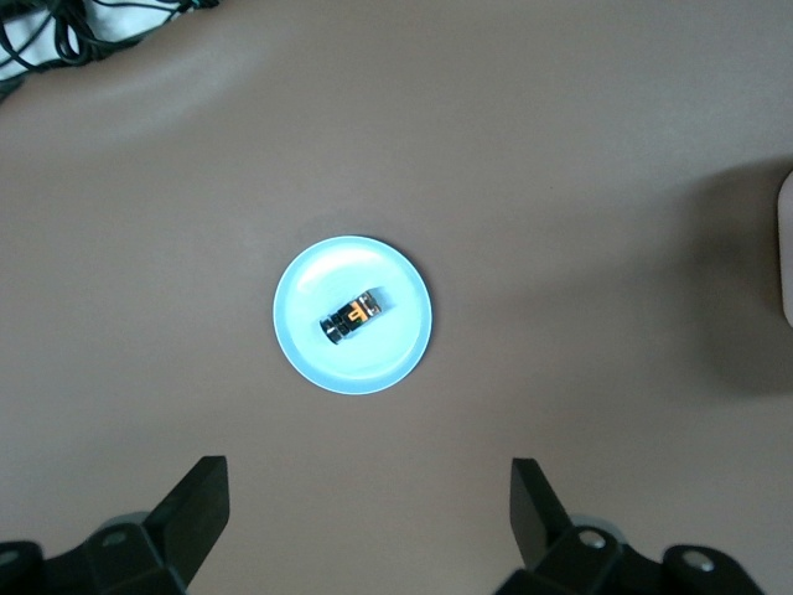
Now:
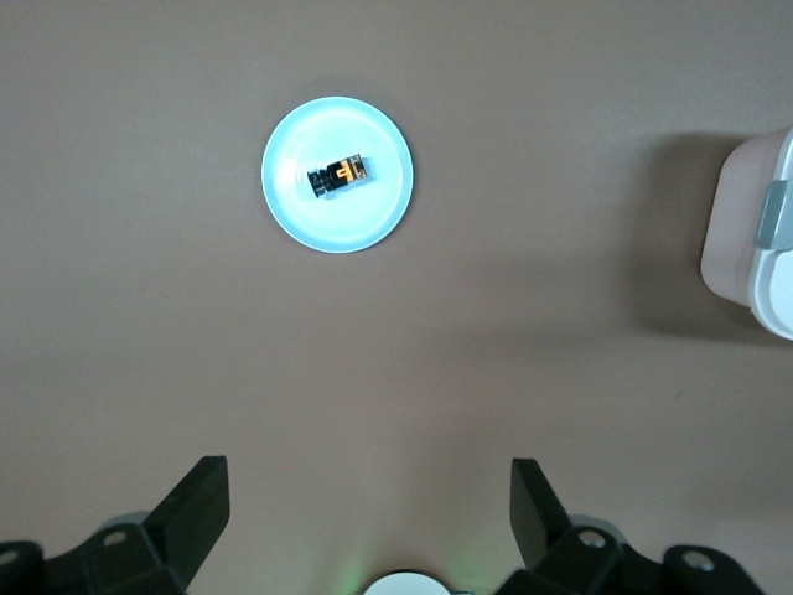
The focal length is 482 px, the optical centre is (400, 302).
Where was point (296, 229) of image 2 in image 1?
[324, 377]
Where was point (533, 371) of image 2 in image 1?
[616, 467]
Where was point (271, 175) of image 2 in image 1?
[286, 329]
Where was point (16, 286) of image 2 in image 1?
[77, 487]
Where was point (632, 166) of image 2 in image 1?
[670, 222]
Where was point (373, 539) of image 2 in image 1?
out of view
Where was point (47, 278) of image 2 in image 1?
[102, 473]
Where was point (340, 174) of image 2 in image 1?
[352, 316]
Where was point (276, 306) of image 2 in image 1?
[324, 455]
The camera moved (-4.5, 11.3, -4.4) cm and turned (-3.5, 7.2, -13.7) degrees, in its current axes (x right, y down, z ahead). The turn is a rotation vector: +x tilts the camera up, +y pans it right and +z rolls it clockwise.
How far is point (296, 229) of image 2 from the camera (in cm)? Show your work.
In image 1: (324, 377)
Lens distortion: small
Without the rotation = (324, 377) rotated by (3.5, -7.2, 13.7) degrees = (249, 321)
Parallax in y = 321 - 229 = 92 px
Pixels from centre = 321 - 302 = 19 px
Depth = (focal length * move down - pixels from centre * move ahead) / parallax = (482 * 11.3 - 19 * (-4.4)) / 92 = (5446.6 - (-83.6)) / 92 = 5530.2 / 92 = 60.1 cm
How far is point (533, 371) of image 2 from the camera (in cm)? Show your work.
In image 1: (616, 467)
Lens distortion: small
Without the rotation = (616, 467) rotated by (3.5, -7.2, 13.7) degrees = (505, 465)
Parallax in y = 465 - 371 = 94 px
Pixels from centre = 465 - 302 = 163 px
Depth = (focal length * move down - pixels from centre * move ahead) / parallax = (482 * 11.3 - 163 * (-4.4)) / 94 = (5446.6 - (-717.2)) / 94 = 6163.8 / 94 = 65.6 cm
